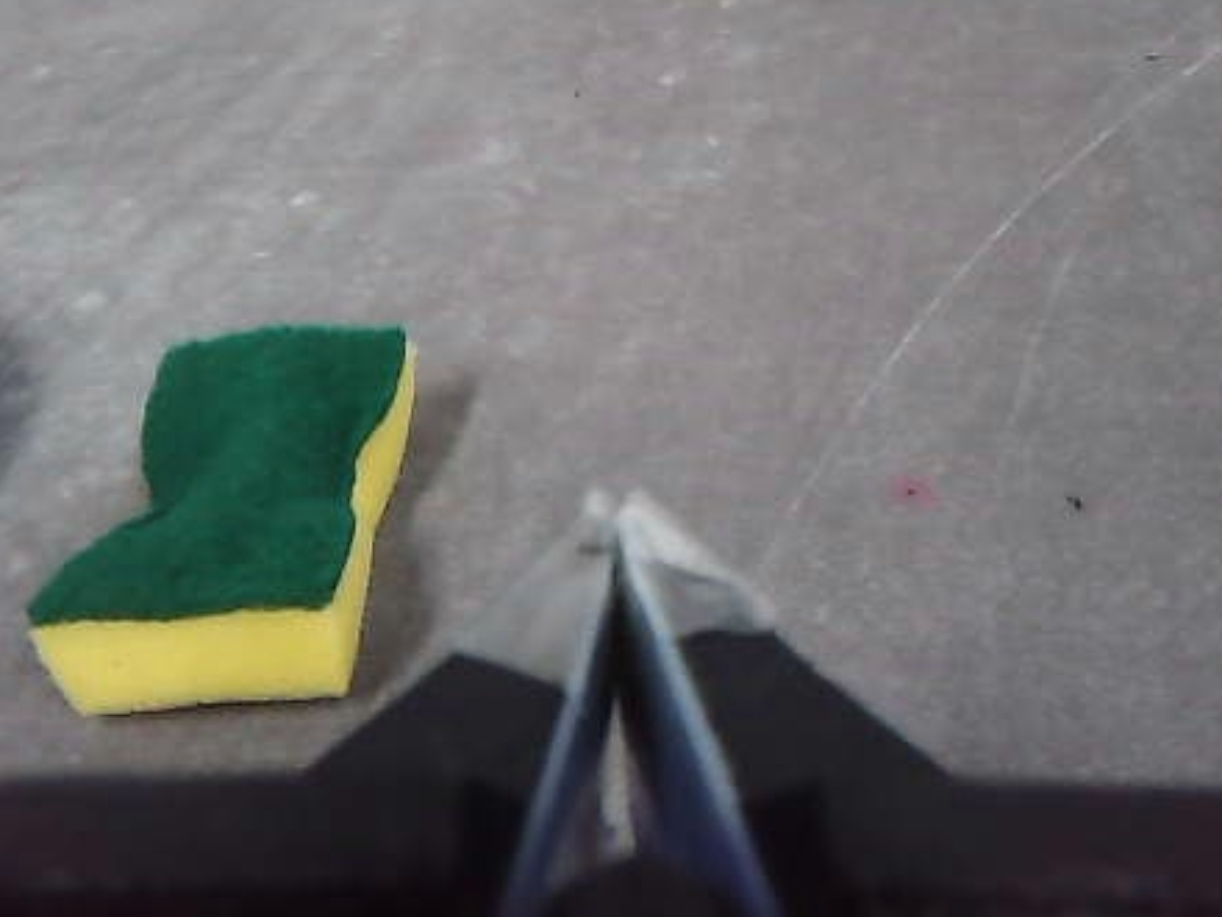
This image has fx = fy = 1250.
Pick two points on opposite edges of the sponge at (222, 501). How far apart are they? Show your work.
Actual span ≈ 9.9 cm
Edges: (174, 708), (262, 329)
Span in the image = √((262 - 174)² + (708 - 329)²) = 389 px
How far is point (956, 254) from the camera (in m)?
0.39
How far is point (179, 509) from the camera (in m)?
0.29
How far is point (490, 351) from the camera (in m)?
0.38
